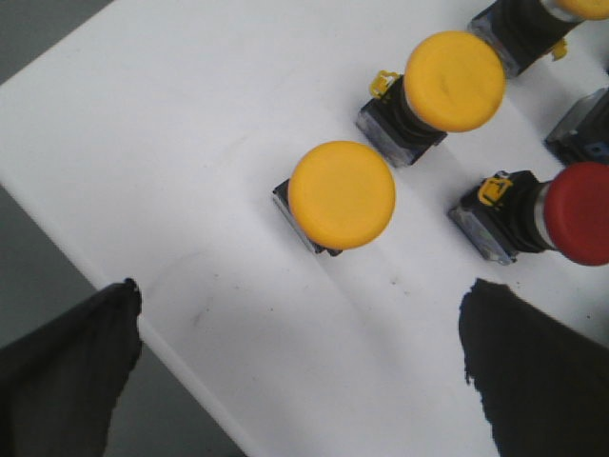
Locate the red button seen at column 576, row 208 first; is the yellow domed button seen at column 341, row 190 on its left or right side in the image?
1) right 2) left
2
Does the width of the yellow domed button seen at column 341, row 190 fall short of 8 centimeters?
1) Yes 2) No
1
